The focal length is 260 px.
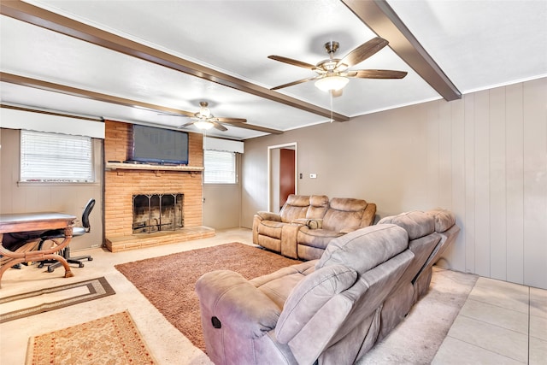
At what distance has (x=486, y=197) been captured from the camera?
11.0ft

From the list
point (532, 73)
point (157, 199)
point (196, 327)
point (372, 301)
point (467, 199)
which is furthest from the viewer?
point (157, 199)

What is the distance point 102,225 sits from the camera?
4.80 meters

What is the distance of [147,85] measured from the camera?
3.30m

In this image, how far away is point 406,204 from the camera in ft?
13.4

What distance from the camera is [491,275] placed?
3305 millimetres

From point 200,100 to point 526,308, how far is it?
461cm

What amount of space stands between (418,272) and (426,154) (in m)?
2.24

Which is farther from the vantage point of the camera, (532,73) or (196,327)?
(532,73)

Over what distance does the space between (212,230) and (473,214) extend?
471cm

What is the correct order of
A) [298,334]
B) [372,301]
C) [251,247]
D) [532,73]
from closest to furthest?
[298,334] → [372,301] → [532,73] → [251,247]

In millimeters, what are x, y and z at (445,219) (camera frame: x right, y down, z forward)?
(1716, 366, 2549)

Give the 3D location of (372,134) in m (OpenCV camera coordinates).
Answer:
(1.74, -0.84, 4.50)

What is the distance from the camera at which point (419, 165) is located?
394 cm

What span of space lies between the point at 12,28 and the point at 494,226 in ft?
17.9

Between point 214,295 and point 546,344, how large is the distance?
2501 millimetres

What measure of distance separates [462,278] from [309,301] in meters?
3.27

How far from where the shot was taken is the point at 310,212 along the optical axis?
472cm

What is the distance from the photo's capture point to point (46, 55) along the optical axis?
2.53 metres

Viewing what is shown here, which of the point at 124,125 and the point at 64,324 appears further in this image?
the point at 124,125

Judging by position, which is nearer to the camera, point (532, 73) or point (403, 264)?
point (403, 264)

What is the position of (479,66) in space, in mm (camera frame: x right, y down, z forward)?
(2226, -1259, 2770)

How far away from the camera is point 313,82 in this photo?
3.23 metres
